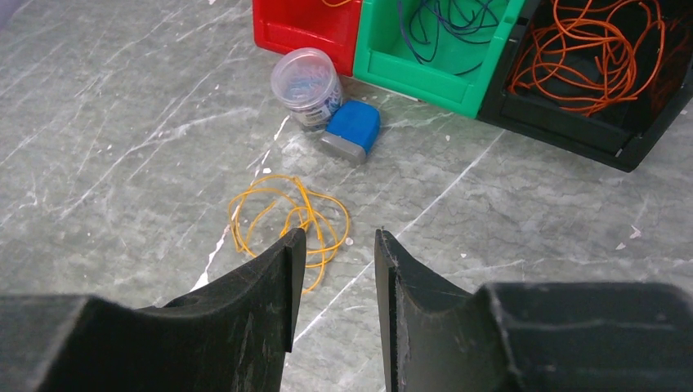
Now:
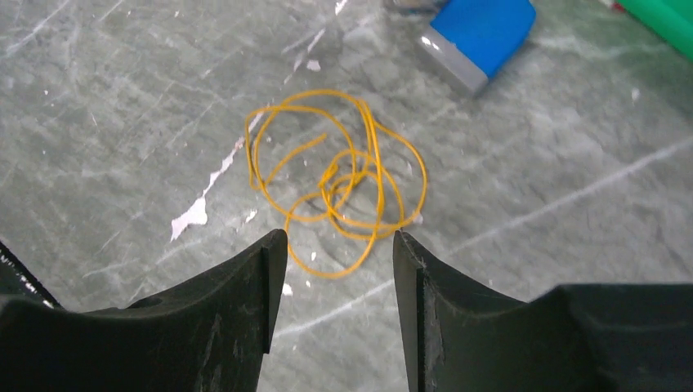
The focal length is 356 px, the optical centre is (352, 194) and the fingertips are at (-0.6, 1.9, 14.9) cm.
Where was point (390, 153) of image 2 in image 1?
[323, 207]
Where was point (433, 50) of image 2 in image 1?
[330, 142]
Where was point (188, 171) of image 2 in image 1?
[193, 257]
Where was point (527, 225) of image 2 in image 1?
[416, 225]
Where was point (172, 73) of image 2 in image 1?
[177, 198]
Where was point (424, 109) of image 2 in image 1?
[337, 177]
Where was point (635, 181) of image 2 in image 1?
[466, 182]
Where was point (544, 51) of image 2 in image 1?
[394, 129]
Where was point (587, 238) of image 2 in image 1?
[453, 221]
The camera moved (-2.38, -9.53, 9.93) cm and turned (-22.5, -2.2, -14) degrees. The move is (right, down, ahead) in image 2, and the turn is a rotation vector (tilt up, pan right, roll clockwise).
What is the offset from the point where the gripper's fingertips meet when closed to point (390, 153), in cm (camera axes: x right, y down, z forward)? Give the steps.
In image 1: (323, 207)
Lens distortion: small
Corrected for the turn = (323, 207) rotated by (22.5, 2.2, 14) degrees = (351, 57)
Parallax in y = 57 - 153 = -96 px
Pixels from centre = 57 - 194 = -137 px
Depth = (focal length * move down - pixels from centre * move ahead) / parallax = (356 * (-9.53) - (-137) * 9.93) / (-96) = (-3392.68 - (-1360.41)) / (-96) = -2032.27 / (-96) = 21.2 cm
Right of the camera = (x - centre x) * depth / focal length = (390 - 352) * 21.2 / 356 = 2.3 cm
Down from the camera = (y - centre y) * depth / focal length = (153 - 194) * 21.2 / 356 = -2.4 cm
From the fingertips = (right, down, depth) - fingertips = (2.3, -2.4, 21.2) - (-0.6, 1.9, 14.9) = (2.9, -4.3, 6.3) cm
Is that point where the fingertips would close? no
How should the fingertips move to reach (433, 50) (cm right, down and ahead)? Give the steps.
In image 1: (330, 142)
Lens distortion: small
Corrected for the turn = (330, 142) rotated by (22.5, 2.2, 14) degrees = (376, -19)
Parallax in y = -19 - 50 = -69 px
Pixels from centre = -19 - 194 = -213 px
Depth = (focal length * move down - pixels from centre * move ahead) / parallax = (356 * (-9.53) - (-213) * 9.93) / (-69) = (-3392.68 - (-2115.09)) / (-69) = -1277.59 / (-69) = 18.5 cm
Right of the camera = (x - centre x) * depth / focal length = (433 - 352) * 18.5 / 356 = 4.2 cm
Down from the camera = (y - centre y) * depth / focal length = (50 - 194) * 18.5 / 356 = -7.5 cm
From the fingertips = (right, down, depth) - fingertips = (4.2, -7.5, 18.5) - (-0.6, 1.9, 14.9) = (4.8, -9.4, 3.6) cm
Is that point where the fingertips would close? no
